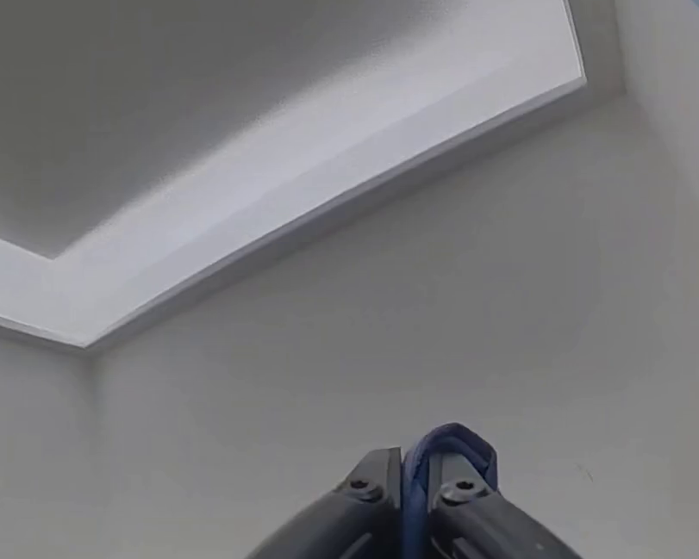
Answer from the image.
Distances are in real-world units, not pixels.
The segment joining the spot at <421, 180> and the spot at <485, 388> has a length of 0.9 m.
Of the spot at <421, 180> and the spot at <183, 28>, the one with the larger depth is the spot at <421, 180>.
The z-distance from the camera to the spot at <9, 86> is 1.5 m.
The distance between the lens and the spot at <521, 19> is 1.6 m.
The picture puts the spot at <517, 224> at a depth of 1.7 m.
In this image, the depth of the spot at <549, 394> is roughly 1.5 m.
Relative to the camera, the spot at <485, 388> sits at a depth of 1.6 m.
